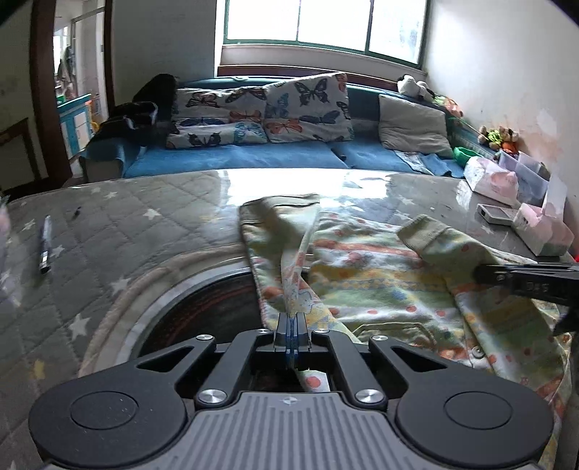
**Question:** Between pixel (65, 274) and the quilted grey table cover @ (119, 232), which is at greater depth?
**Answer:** The quilted grey table cover @ (119, 232).

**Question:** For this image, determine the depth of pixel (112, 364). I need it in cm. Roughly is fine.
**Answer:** 16 centimeters.

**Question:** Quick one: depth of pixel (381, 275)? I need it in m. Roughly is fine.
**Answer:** 0.26 meters.

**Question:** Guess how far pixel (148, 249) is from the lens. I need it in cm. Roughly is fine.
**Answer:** 26 centimeters.

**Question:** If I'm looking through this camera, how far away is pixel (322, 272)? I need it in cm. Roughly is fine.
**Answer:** 26 centimeters.

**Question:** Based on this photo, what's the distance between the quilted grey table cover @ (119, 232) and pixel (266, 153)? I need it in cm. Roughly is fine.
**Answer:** 119 centimeters.

